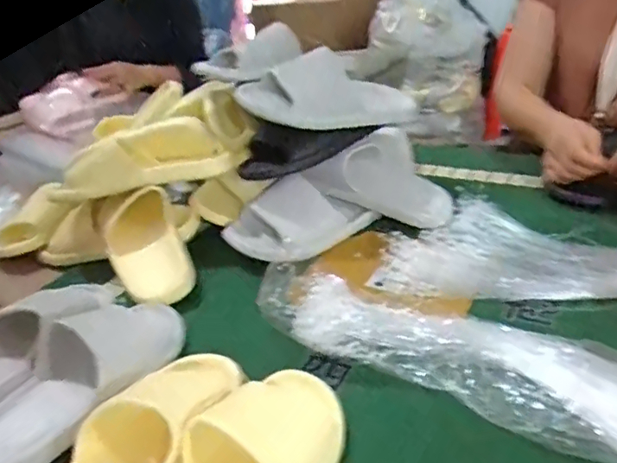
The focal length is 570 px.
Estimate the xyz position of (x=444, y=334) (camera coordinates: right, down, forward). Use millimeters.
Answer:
(138, 105, 580)

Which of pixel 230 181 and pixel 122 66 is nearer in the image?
pixel 230 181

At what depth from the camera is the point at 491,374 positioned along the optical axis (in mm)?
540

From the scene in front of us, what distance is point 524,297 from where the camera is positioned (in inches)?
25.60

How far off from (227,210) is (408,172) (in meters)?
0.298

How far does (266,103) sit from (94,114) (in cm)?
83.1

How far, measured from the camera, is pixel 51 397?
551 mm

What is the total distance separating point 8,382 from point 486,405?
1.588 feet

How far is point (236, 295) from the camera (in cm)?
73.6

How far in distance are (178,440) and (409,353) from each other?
0.772ft

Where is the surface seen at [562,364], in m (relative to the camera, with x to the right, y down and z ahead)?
(0.229, 0.120, 0.515)

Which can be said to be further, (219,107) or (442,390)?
(219,107)

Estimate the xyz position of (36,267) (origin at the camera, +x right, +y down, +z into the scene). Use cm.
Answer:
(-43.5, 5.7, 91.7)

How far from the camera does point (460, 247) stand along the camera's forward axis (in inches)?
28.88

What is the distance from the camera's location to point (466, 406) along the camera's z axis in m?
0.529

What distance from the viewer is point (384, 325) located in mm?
594

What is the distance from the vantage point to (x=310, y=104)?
0.785 m

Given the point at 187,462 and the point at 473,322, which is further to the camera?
the point at 473,322

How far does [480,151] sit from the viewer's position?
114.9 centimetres

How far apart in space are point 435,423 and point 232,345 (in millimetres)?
280

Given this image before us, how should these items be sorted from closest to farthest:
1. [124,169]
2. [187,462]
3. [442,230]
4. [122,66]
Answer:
[187,462] → [442,230] → [124,169] → [122,66]

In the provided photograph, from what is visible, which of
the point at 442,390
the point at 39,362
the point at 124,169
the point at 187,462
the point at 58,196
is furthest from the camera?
the point at 124,169

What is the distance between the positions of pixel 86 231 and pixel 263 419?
19.59 inches
